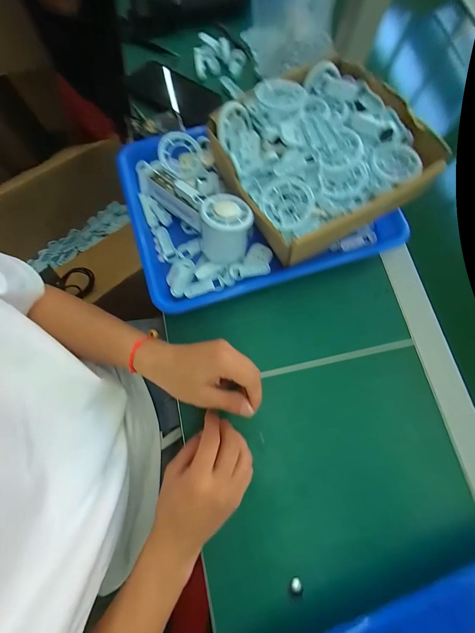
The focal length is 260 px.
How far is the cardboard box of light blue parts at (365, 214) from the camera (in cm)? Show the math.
Edges: (237, 196), (403, 100)
Physical size ≈ 23.3 cm
Size in the image = √((403 - 237)² + (196 - 100)²) = 192 px
Depth = focal length × physical size / size in the image = 260 × 23.3 / 192 = 31.6 cm
